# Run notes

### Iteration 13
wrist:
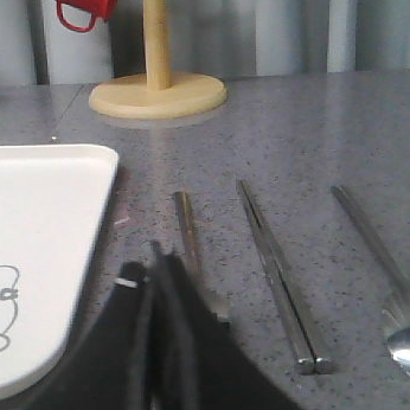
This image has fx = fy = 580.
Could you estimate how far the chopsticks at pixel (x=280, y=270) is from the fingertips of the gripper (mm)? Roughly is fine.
Around 206 mm

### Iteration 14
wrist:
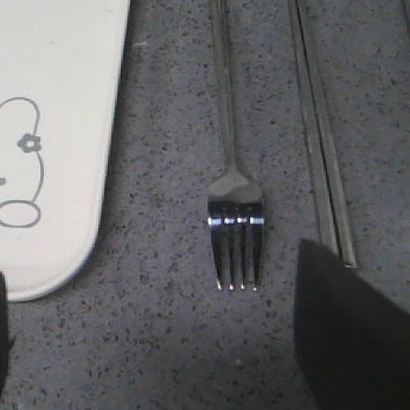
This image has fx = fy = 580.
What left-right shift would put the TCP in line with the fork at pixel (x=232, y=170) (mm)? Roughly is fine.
Right by 37 mm
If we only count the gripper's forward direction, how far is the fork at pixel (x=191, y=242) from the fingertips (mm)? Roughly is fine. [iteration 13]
Around 203 mm
